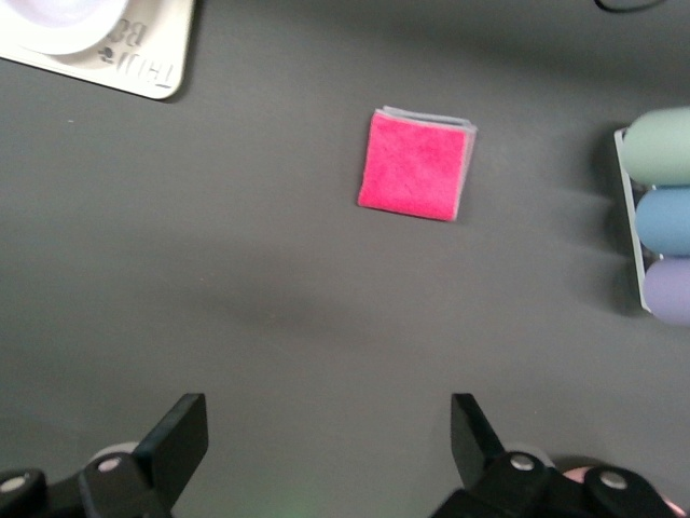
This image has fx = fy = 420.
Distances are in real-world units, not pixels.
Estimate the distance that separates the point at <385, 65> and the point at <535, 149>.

Roughly 206 millimetres.

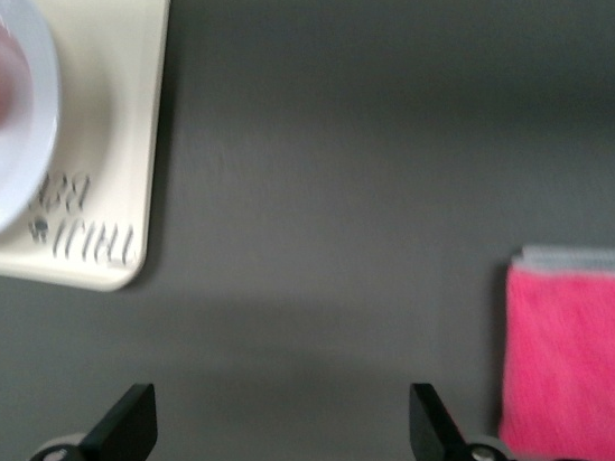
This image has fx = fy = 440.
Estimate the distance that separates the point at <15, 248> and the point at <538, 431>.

Roughly 412 millimetres.

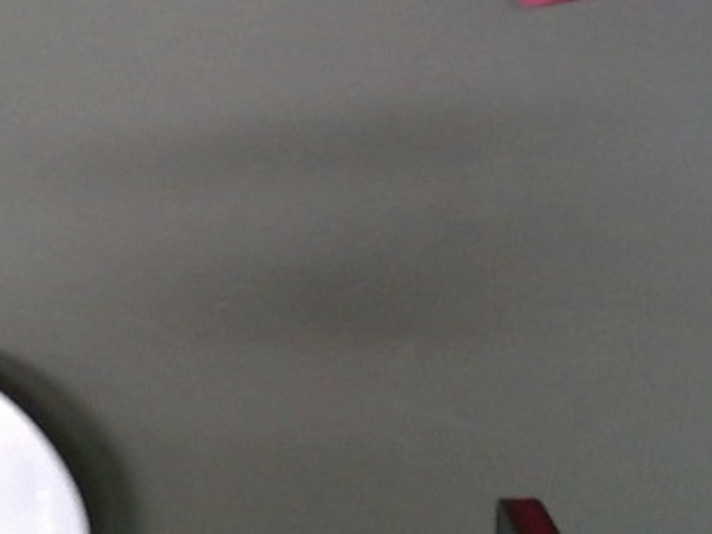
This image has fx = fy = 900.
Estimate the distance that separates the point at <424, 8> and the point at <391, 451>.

Roughly 256 millimetres.

